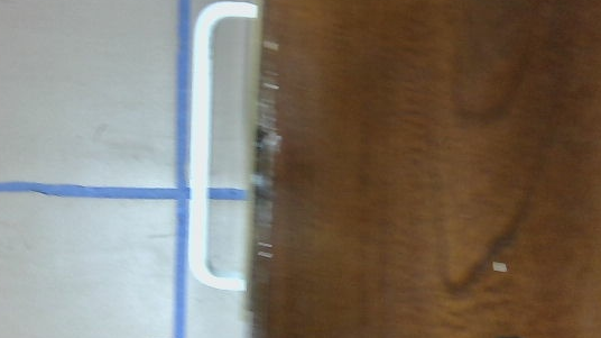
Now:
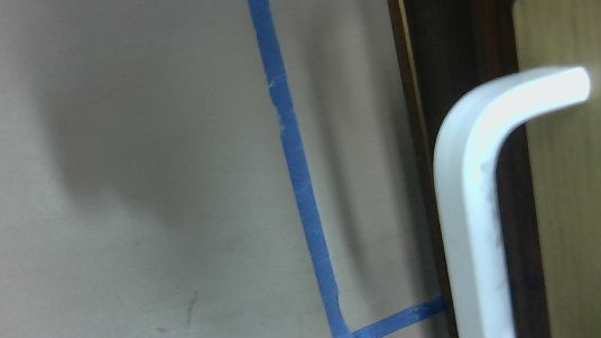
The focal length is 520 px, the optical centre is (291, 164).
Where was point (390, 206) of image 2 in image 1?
[235, 120]
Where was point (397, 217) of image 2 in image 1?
[238, 128]
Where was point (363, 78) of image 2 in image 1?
[239, 38]
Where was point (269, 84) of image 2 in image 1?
[181, 23]
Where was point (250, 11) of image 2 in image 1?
out of view
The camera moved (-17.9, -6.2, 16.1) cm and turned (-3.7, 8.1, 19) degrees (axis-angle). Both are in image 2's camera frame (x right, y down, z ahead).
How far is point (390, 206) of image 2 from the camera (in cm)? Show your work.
Match in image 1: (235, 120)
Lens distortion: small
With the camera's turn undone = (235, 120) rotated by (3.7, -8.1, -19) degrees = (142, 119)
Disparity in x = 142 - 390 = -248 px
Pixels from centre = 142 - 291 = -149 px
Depth = (focal length × move right - pixels from centre × move ahead) / disparity = (520 × (-17.9) - (-149) × 16.1) / (-248) = (-9308 - (-2398.9)) / (-248) = -6909.1 / (-248) = 27.9 cm
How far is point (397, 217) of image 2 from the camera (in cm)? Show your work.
Match in image 1: (238, 128)
Lens distortion: small
With the camera's turn undone = (238, 128) rotated by (3.7, -8.1, -19) degrees = (148, 125)
Disparity in x = 148 - 397 = -249 px
Pixels from centre = 148 - 291 = -143 px
Depth = (focal length × move right - pixels from centre × move ahead) / disparity = (520 × (-17.9) - (-143) × 16.1) / (-249) = (-9308 - (-2302.3)) / (-249) = -7005.7 / (-249) = 28.1 cm
